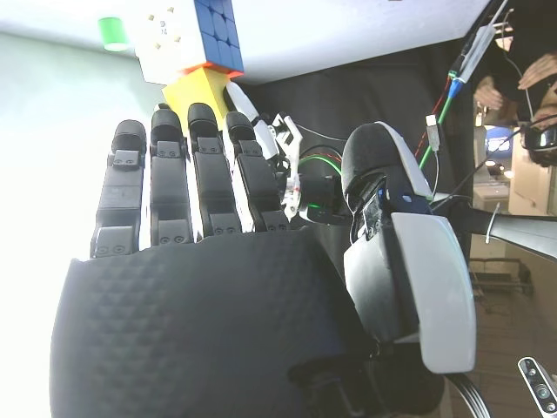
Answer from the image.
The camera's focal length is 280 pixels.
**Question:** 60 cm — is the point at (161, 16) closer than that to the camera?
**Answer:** Yep

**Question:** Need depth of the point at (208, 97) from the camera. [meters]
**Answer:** 0.322

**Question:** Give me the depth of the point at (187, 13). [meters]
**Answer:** 0.290

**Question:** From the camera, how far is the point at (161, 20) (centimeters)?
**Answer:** 29.8

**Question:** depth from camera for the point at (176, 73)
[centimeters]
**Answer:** 32.0

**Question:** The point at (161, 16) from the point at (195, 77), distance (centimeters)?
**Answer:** 7.3

